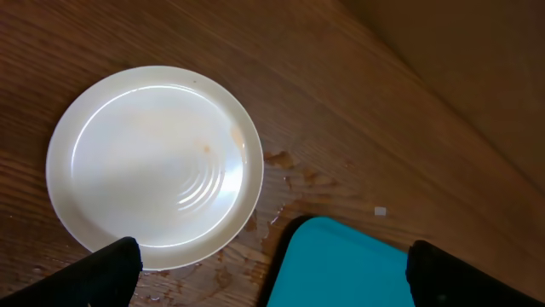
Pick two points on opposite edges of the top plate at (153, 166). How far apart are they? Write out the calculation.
True size ≈ 19.1 cm
Edge pixels: (54, 130), (257, 202)
Apparent size = √((257 - 54)² + (202 - 130)²) = 215 px
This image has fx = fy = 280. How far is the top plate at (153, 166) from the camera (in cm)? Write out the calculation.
Depth = focal length · true size / apparent size = 280 · 19.1 / 215 = 24.9 cm
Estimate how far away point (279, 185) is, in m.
0.34
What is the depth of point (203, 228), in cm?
28.5
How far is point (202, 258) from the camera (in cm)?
27.2
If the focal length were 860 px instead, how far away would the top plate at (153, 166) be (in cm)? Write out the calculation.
Depth = focal length · true size / apparent size = 860 · 19.1 / 215 = 76.4 cm
